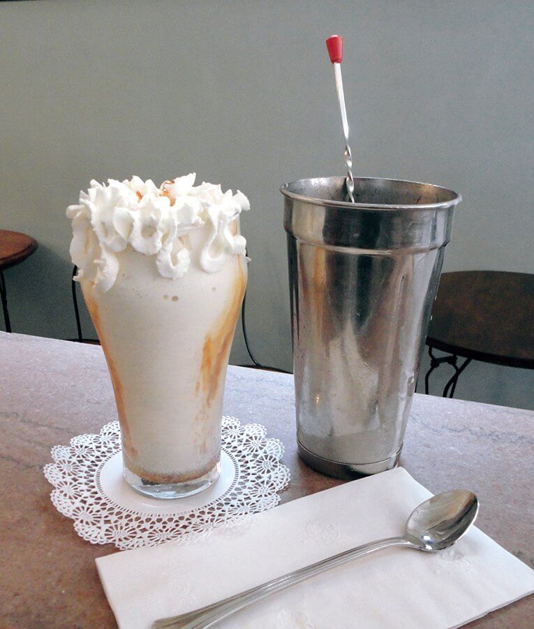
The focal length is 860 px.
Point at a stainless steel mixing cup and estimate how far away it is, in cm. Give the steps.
Position in the image: (360, 313)
Opposite edges: (345, 476), (373, 179)
Size in the image = √((373 − 345)² + (476 − 179)²) = 298 px
True size ≈ 18.3 cm
Distance from the camera = focal length × true size / size in the image = 860 × 18.3 / 298 = 52.8 cm
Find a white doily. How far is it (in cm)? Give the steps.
Position in the image: (153, 516)
Opposite edges: (52, 499), (289, 478)
Size in the image = √((289 − 52)² + (499 − 478)²) = 238 px
True size ≈ 14.6 cm
Distance from the camera = focal length × true size / size in the image = 860 × 14.6 / 238 = 52.8 cm
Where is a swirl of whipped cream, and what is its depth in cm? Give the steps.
Position in the image: (153, 226)
Opposite edges: (73, 233), (249, 207)
Size in the image = √((249 − 73)² + (233 − 207)²) = 178 px
True size ≈ 9.8 cm
Distance from the camera = focal length × true size / size in the image = 860 × 9.8 / 178 = 47.3 cm
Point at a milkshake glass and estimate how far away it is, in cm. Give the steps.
Position in the image: (165, 317)
Opposite edges: (151, 183), (176, 496)
Size in the image = √((176 − 151)² + (496 − 183)²) = 314 px
True size ≈ 17.7 cm
Distance from the camera = focal length × true size / size in the image = 860 × 17.7 / 314 = 48.5 cm
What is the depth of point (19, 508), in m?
0.51
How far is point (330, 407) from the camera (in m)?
0.54
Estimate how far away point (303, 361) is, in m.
0.55
